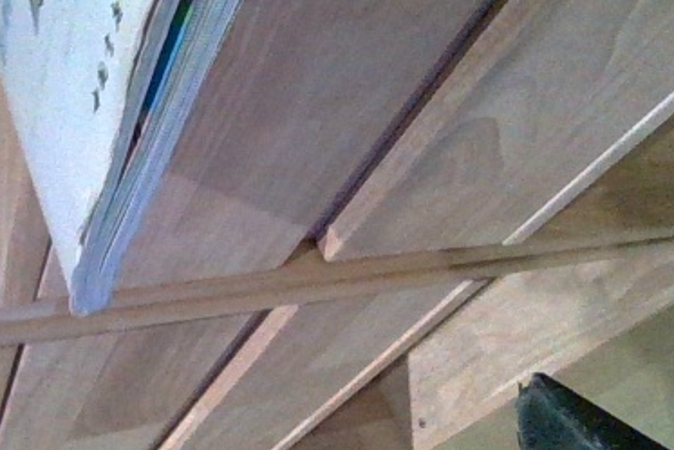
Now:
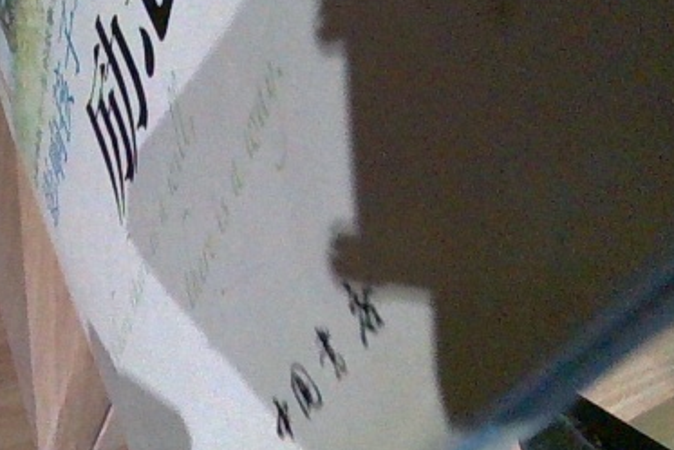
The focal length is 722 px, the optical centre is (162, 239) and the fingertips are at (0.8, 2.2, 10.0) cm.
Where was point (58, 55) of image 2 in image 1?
out of view
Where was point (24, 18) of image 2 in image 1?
out of view
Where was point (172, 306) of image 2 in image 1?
[57, 69]
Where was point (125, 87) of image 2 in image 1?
out of view
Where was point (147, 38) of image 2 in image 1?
out of view
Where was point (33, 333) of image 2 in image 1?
out of view
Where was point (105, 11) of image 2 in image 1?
out of view
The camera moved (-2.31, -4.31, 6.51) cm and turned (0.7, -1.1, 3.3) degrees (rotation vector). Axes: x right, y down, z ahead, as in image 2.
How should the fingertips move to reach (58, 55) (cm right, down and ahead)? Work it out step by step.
Match in image 1: out of view, so can't triangulate
Depth by eye: about 12.8 cm
Right of the camera = (x - centre x) * depth / focal length = (58 - 162) * 12.8 / 722 = -1.8 cm
Down from the camera = (y - centre y) * depth / focal length = (55 - 239) * 12.8 / 722 = -3.3 cm
From the fingertips = (right, down, depth) - fingertips = (-1.8, -3.3, 12.8) - (0.8, 2.2, 10.0) = (-2.6, -5.5, 2.8) cm
Is that point where the fingertips would close? no
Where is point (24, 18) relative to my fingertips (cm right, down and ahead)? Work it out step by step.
Match in image 1: out of view, so can't triangulate
Depth by eye: about 14.4 cm
Right of the camera = (x - centre x) * depth / focal length = (24 - 162) * 14.4 / 722 = -2.8 cm
Down from the camera = (y - centre y) * depth / focal length = (18 - 239) * 14.4 / 722 = -4.4 cm
From the fingertips = (right, down, depth) - fingertips = (-2.8, -4.4, 14.4) - (0.8, 2.2, 10.0) = (-3.6, -6.6, 4.4) cm
Is that point where the fingertips would close? no
